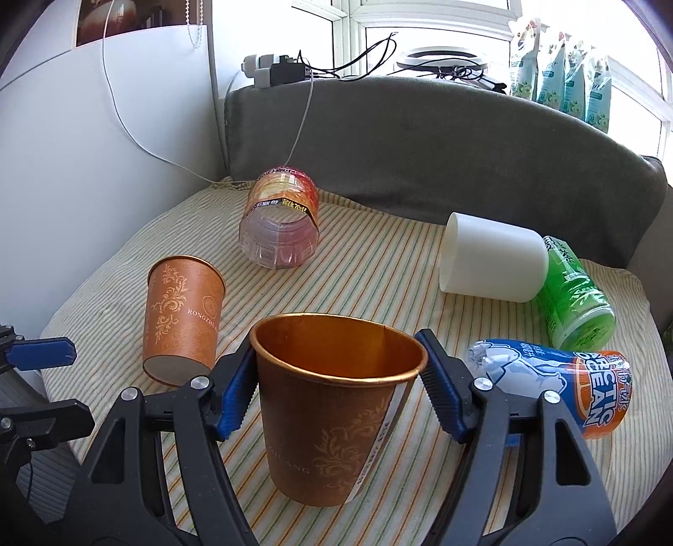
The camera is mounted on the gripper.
**Question:** Need to know how much deeper the point at (347, 209) is than the point at (548, 351).
**Answer:** 25.5 cm.

**Question:** Need to know how much deeper the point at (291, 64) is than the point at (419, 295).
**Answer:** 11.6 cm.

**Question:** Estimate the camera's range to the point at (285, 130).
**Answer:** 39.4 cm.

**Question:** What's the depth to the point at (202, 90)?
**Answer:** 40.1 cm.

**Question:** Distance of the point at (417, 214) from the lens?
**Answer:** 37.0 cm.

**Question:** Estimate the real-world distance between the point at (548, 351) and the point at (291, 64).
**Answer:** 51.0 cm.

**Question:** How far from the point at (202, 90) is the point at (417, 214)?
**Answer:** 50.7 cm.

**Question:** how far the point at (285, 130) from the point at (419, 295)
**Answer:** 34.9 cm.

